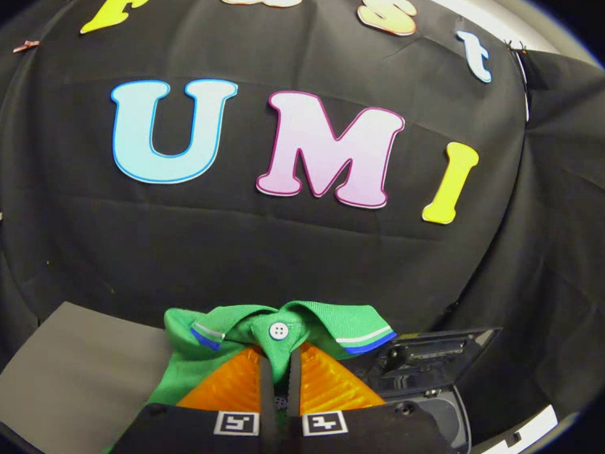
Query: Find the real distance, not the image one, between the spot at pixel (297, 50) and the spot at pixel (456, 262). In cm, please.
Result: Approximately 92.8 cm.
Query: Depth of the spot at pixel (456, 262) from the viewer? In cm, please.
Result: Looks like 84.5 cm.
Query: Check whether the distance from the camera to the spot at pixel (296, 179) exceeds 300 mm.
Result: yep
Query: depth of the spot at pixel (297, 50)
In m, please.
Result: It's about 0.519 m away.
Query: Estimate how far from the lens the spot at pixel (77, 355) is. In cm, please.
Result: 32.7 cm or so.
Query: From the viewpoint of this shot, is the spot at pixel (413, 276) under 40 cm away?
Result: nope
